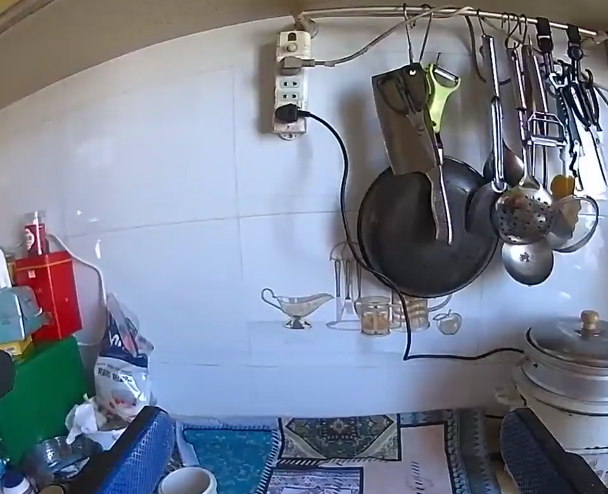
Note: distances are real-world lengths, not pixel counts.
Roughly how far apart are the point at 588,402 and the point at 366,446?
43.9 centimetres

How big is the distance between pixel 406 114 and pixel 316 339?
429mm

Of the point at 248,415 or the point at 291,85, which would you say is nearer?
the point at 291,85

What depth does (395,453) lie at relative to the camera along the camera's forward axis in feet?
2.203

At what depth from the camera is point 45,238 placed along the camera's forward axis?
0.763m

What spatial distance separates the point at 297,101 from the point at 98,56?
46.4 centimetres

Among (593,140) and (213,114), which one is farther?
(213,114)

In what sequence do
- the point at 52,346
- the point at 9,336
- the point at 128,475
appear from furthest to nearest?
1. the point at 52,346
2. the point at 9,336
3. the point at 128,475

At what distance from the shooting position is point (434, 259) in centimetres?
59.9

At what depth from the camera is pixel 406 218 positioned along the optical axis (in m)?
0.588

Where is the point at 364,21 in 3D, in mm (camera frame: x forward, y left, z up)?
(626, -100, 418)

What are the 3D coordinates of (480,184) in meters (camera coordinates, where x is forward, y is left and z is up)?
(0.579, -0.279, 0.107)

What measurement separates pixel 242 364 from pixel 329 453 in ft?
0.821

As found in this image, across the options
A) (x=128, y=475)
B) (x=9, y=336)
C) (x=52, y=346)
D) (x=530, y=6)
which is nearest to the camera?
(x=128, y=475)

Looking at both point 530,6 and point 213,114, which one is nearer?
point 530,6

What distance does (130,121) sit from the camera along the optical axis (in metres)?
0.730

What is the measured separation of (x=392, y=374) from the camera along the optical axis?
70.1 cm

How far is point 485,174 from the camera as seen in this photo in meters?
0.579

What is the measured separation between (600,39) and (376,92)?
1.477 feet

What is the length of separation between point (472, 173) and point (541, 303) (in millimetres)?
290

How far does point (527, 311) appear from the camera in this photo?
645mm

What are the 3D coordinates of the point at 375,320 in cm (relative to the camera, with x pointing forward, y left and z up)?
(69.6, -13.0, -13.3)

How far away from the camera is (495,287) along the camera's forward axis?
0.652 meters
